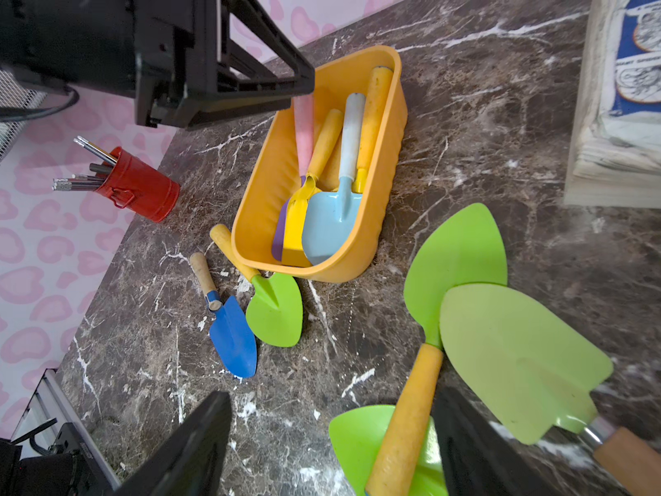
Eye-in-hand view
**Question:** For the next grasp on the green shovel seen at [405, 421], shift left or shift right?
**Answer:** The green shovel seen at [405, 421]? right.

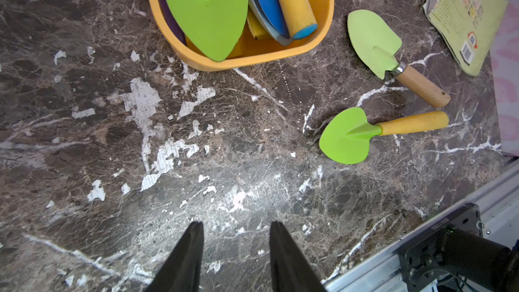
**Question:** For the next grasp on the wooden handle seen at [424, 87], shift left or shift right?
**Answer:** The wooden handle seen at [424, 87]? right.

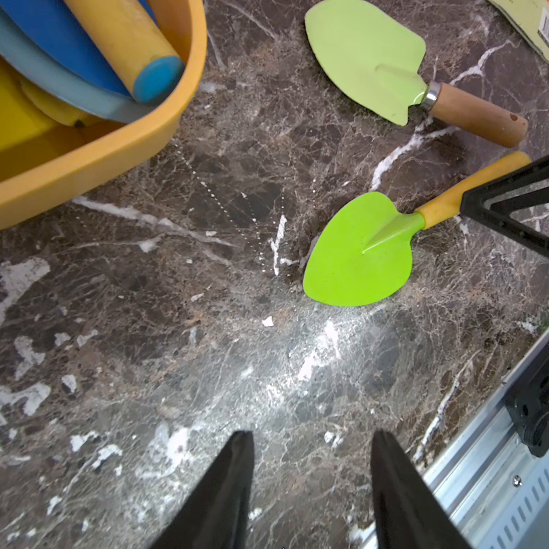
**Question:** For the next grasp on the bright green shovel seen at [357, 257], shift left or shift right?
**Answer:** The bright green shovel seen at [357, 257]? right.

